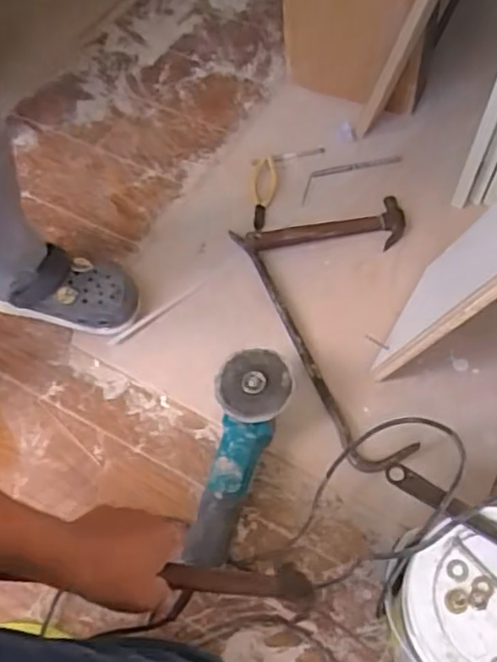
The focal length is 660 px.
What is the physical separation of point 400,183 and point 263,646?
0.73 meters

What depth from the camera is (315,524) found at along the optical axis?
0.84 metres

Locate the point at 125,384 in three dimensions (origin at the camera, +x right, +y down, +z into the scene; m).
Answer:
(-0.177, 0.077, 0.965)

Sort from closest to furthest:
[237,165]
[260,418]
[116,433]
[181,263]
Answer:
[260,418] < [116,433] < [181,263] < [237,165]

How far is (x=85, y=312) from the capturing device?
3.183ft

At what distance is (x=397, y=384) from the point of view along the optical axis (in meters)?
0.92

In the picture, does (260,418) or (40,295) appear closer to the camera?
(260,418)

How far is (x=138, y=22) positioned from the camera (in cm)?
134.5

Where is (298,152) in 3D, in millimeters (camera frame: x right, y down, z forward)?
(87, -306, 1130)

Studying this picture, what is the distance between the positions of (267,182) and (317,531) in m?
0.57

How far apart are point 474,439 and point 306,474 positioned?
22.7cm

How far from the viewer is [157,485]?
0.89 metres

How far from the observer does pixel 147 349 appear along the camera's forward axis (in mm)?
979

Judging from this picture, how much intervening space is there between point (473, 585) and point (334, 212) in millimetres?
629

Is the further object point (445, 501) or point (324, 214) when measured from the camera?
point (324, 214)

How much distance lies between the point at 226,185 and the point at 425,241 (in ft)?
1.15

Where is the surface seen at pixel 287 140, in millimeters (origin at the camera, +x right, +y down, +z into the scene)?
(68, -329, 1139)

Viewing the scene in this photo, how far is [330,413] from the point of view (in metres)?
0.89

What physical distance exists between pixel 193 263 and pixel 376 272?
289 millimetres

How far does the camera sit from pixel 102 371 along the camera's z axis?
3.208ft

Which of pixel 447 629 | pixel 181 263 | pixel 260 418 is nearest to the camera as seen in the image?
pixel 447 629

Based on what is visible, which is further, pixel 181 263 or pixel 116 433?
pixel 181 263

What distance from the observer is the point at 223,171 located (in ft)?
3.79
